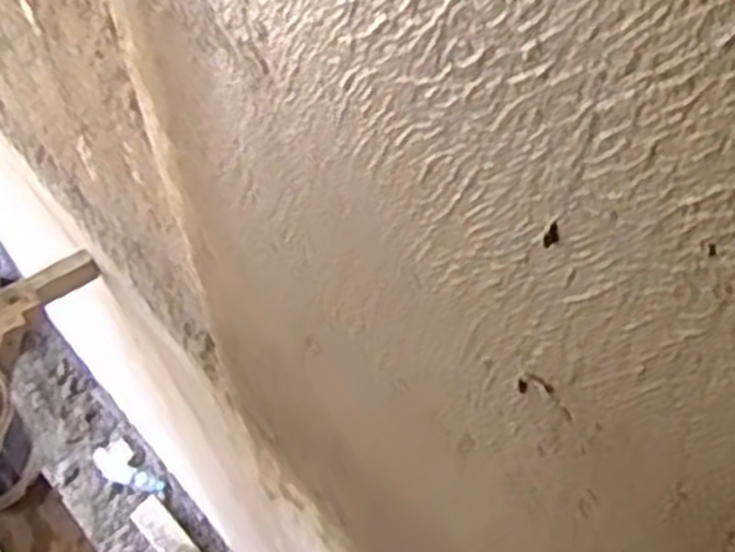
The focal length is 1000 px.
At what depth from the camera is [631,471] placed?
23.83 inches

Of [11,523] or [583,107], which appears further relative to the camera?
[11,523]

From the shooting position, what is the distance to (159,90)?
0.914 metres

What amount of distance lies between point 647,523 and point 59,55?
938 mm

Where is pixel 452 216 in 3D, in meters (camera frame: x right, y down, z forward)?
(0.050, -0.035, 0.588)

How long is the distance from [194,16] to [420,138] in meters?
0.255

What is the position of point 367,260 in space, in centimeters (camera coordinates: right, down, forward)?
(0.0, -1.1, 74.6)

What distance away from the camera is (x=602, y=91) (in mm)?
413

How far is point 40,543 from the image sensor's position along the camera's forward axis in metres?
1.532

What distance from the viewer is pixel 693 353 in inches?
18.69

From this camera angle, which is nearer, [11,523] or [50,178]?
[11,523]

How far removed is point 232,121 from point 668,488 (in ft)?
1.401

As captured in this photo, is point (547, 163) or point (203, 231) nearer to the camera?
point (547, 163)

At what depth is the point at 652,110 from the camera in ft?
1.298

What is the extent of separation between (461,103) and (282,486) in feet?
4.181

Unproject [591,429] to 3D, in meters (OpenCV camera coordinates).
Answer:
(0.136, 0.093, 0.611)

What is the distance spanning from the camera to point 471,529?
107.3cm

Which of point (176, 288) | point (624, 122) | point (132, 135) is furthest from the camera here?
point (176, 288)

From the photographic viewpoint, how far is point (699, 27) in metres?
0.352

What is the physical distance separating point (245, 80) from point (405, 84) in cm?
21.7

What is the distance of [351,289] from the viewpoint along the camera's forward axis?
812 mm

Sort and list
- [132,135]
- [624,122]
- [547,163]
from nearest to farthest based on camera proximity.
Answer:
[624,122] → [547,163] → [132,135]

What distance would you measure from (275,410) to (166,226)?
0.955ft
